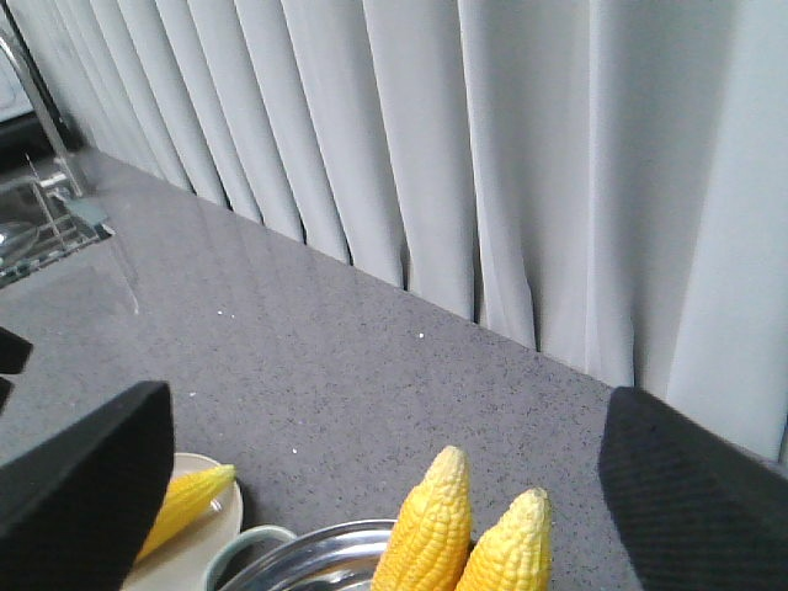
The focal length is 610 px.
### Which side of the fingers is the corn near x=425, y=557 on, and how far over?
right: 18 mm

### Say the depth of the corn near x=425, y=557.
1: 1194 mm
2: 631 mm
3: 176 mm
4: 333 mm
4

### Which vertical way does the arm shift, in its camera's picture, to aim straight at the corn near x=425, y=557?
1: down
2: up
1

